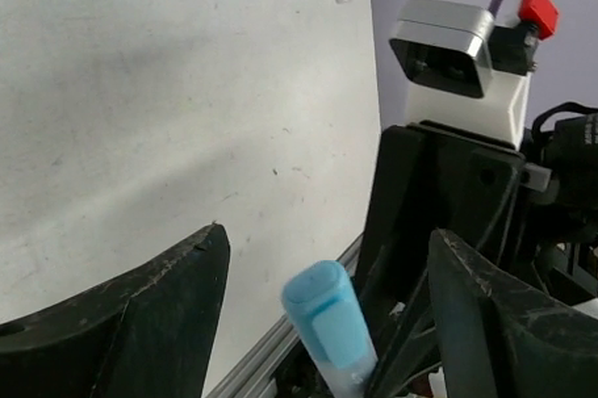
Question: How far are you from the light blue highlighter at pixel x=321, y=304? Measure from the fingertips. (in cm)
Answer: 2.8

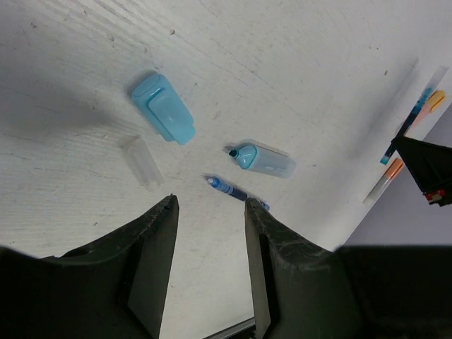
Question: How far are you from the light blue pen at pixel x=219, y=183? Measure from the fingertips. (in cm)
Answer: 9.5

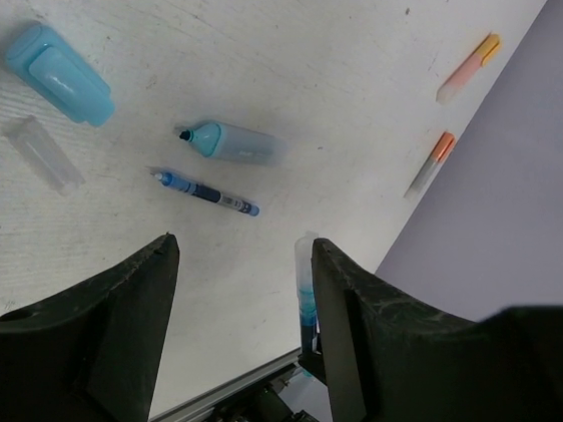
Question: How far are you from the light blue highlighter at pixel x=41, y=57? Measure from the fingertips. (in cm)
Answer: 10.8

